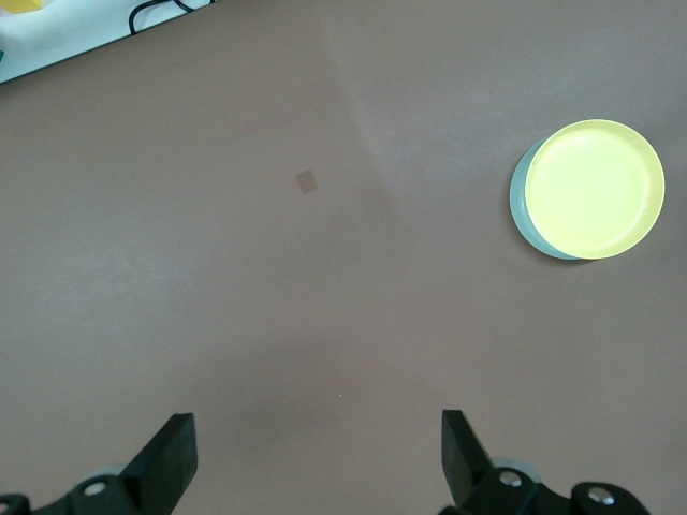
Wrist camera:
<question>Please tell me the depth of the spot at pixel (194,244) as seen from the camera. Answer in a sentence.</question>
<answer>The distance between the lens and the spot at pixel (194,244) is 60.9 cm.</answer>
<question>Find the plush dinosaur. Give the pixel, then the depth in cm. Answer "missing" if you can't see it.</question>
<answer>missing</answer>
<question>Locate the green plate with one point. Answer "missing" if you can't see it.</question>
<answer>(597,189)</answer>
